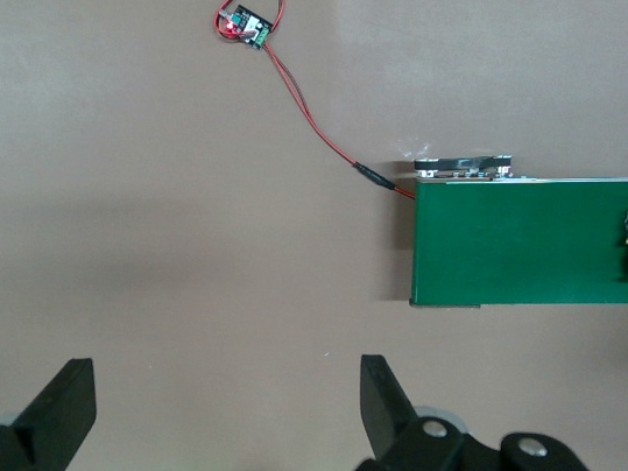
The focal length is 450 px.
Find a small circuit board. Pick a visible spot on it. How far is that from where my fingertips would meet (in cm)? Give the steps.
Where the fingertips would meet: pixel (230, 367), depth ~ 16.4 cm
Small circuit board: pixel (244, 19), depth ~ 54.8 cm
Ahead = object depth - fingertip depth = 54.8 - 16.4 = 38.4 cm
Right of the fingertips ~ -0.8 cm
Down from the fingertips ~ -27.8 cm
Total distance = sqrt(ahead**2 + right**2 + down**2) = sqrt(38.4**2 + (-0.8)**2 + (-27.8)**2) = 47.4 cm
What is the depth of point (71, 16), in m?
0.564
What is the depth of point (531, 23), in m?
0.547
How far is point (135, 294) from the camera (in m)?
0.627
